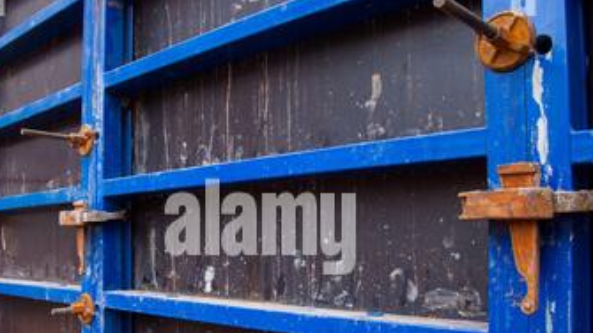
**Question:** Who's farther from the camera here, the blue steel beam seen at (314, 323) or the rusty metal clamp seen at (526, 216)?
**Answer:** Out of the blue steel beam seen at (314, 323) and the rusty metal clamp seen at (526, 216), the one further from the camera is the blue steel beam.

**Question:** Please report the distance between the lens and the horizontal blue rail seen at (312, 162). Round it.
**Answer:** The distance between the camera and the horizontal blue rail seen at (312, 162) comes out to 1.4 m.

